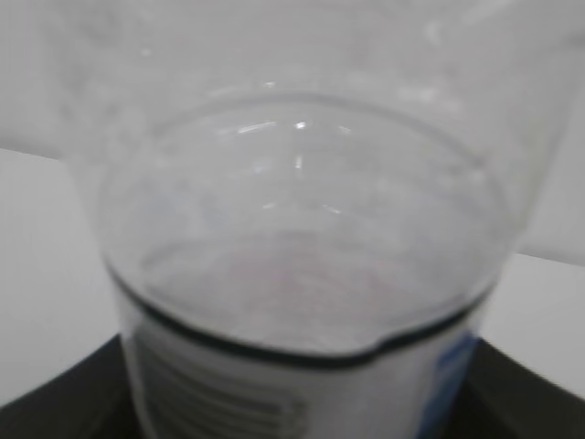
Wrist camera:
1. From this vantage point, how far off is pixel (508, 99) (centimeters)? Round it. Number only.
36
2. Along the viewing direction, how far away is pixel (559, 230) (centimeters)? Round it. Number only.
40
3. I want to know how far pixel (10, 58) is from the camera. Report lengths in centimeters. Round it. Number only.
40
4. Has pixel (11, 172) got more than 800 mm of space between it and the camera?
No.
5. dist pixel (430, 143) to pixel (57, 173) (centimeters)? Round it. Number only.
34
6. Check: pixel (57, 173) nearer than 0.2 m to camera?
No.
